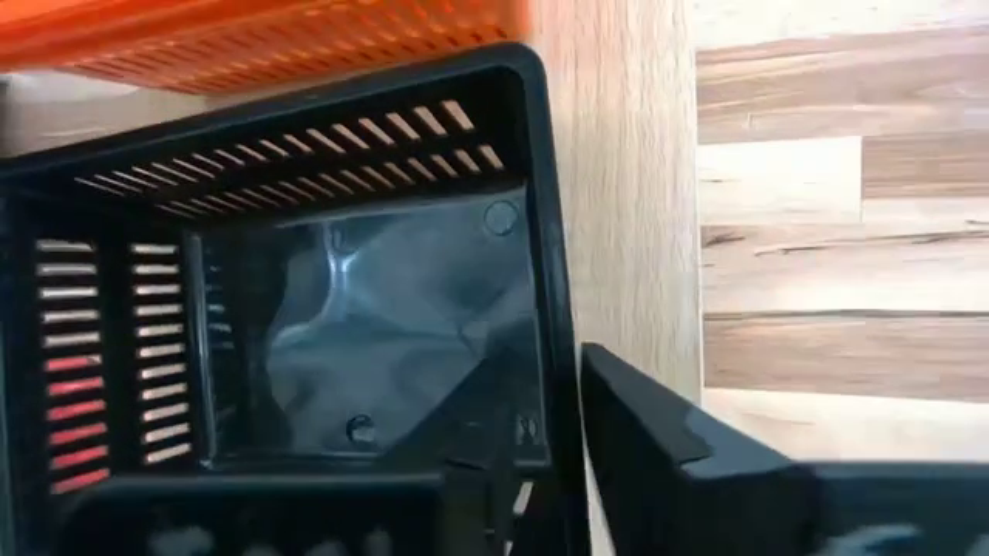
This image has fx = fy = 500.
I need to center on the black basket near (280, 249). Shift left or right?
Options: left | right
left

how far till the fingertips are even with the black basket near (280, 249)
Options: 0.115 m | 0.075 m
0.075 m

